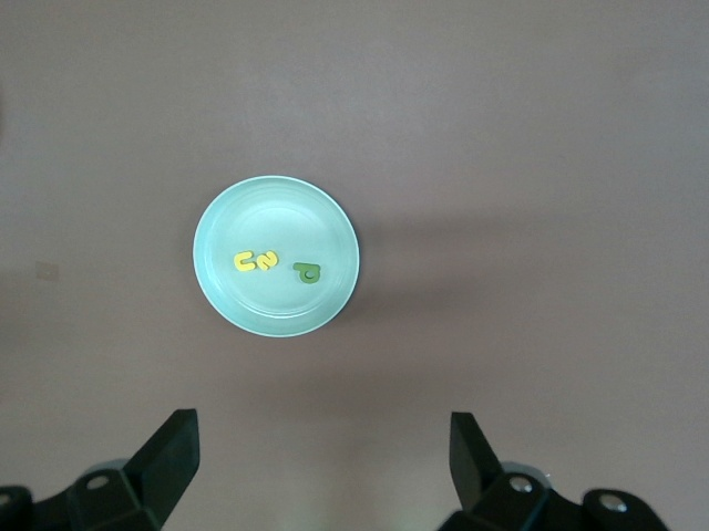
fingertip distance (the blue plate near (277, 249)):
38.7 cm.
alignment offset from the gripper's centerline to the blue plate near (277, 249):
Left 8.5 cm and up 3.9 cm.
